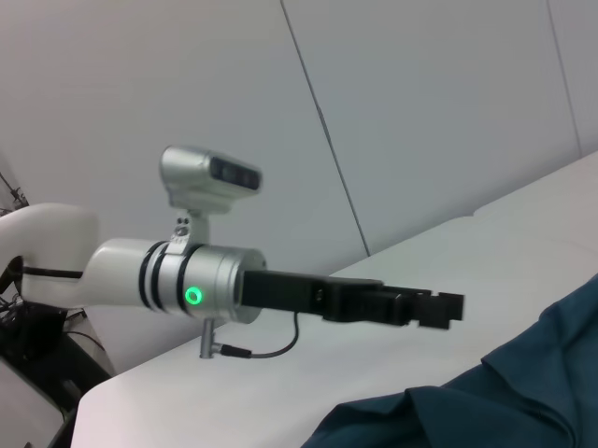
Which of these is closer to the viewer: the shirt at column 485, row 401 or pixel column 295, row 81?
The shirt at column 485, row 401
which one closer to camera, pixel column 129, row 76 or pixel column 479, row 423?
Pixel column 479, row 423
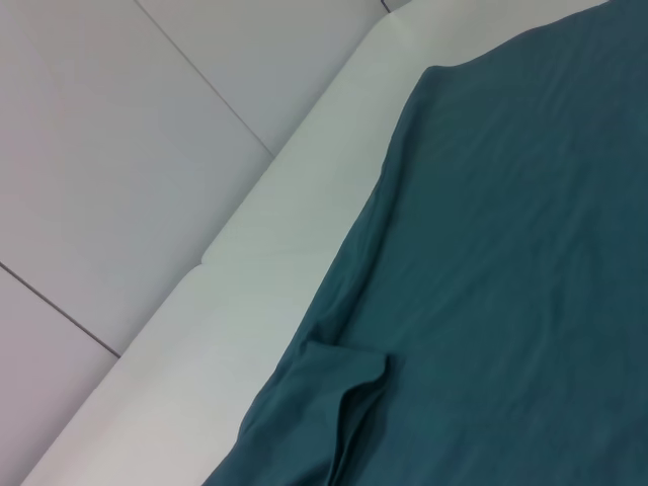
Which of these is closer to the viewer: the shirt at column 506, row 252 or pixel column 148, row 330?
The shirt at column 506, row 252
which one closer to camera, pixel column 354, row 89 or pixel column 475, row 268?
Pixel column 475, row 268
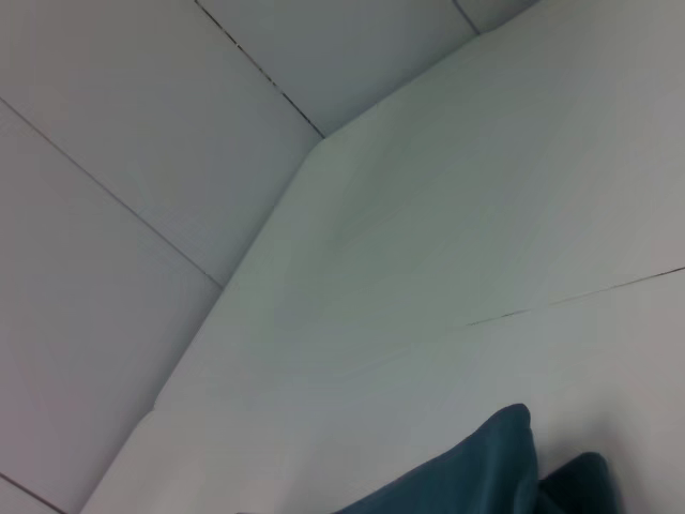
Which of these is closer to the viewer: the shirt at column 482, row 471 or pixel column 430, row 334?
The shirt at column 482, row 471
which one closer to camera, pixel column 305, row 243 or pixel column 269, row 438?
Pixel column 269, row 438
